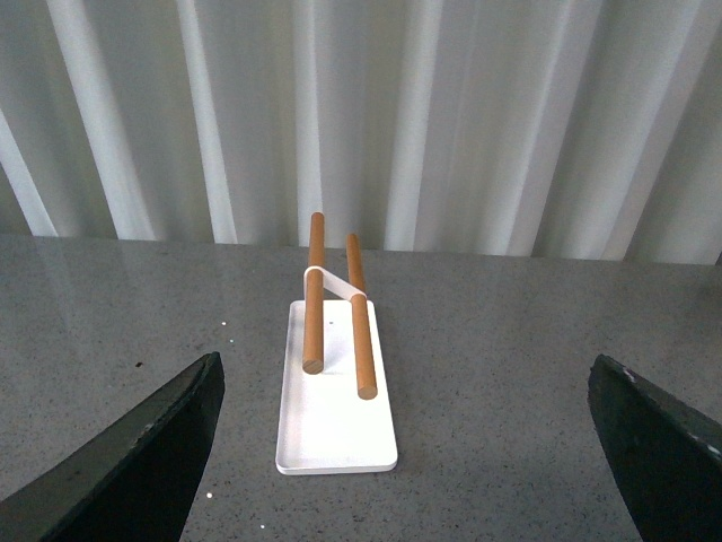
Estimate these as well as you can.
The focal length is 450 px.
### Along the tool's pointing axis, how far past the tip is the white tray near (336, 442)?
20.1 cm

### You're looking through the wrist camera. How would you move to aim straight at the white tray near (336, 442)?
left by 3.0 cm, then down by 26.3 cm

